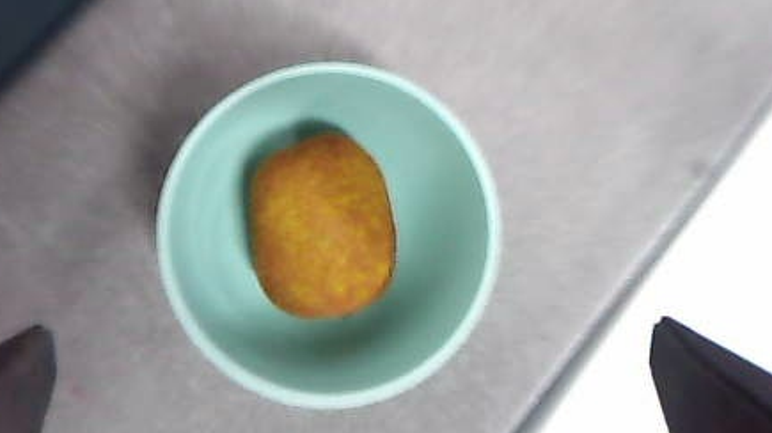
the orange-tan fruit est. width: 0.055m.
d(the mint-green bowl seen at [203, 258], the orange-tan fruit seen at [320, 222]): 0.048m.
